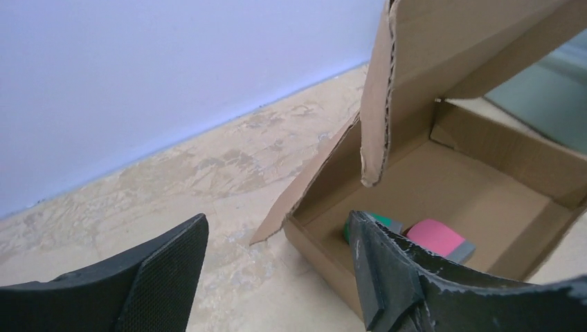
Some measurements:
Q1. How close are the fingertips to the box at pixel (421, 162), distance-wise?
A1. roughly 29.9 centimetres

